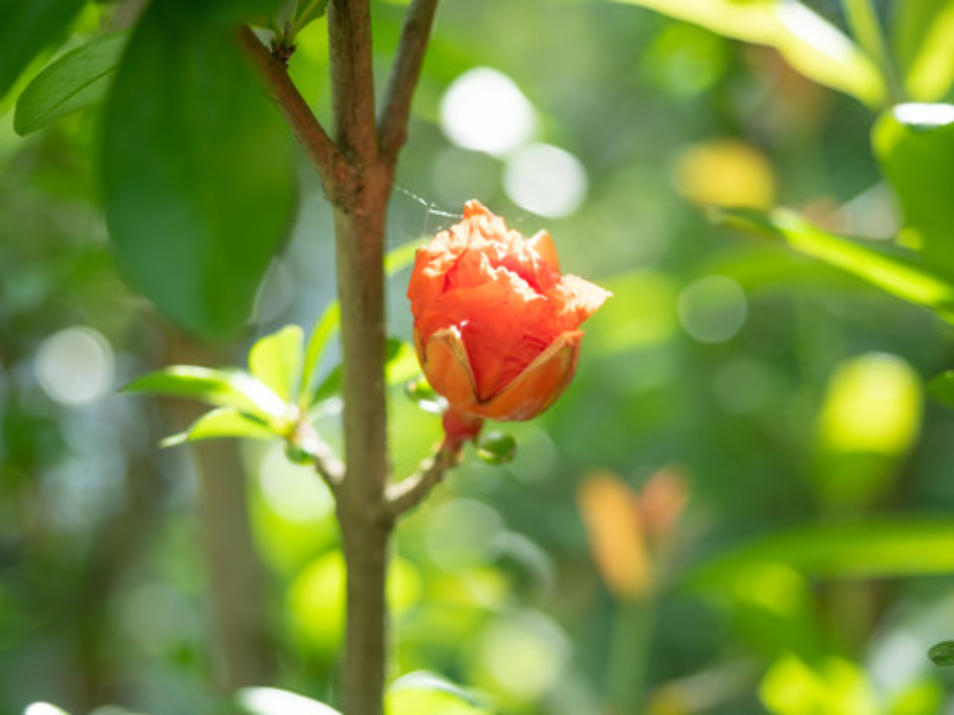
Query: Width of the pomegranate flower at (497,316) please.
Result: Approximately 38 mm.
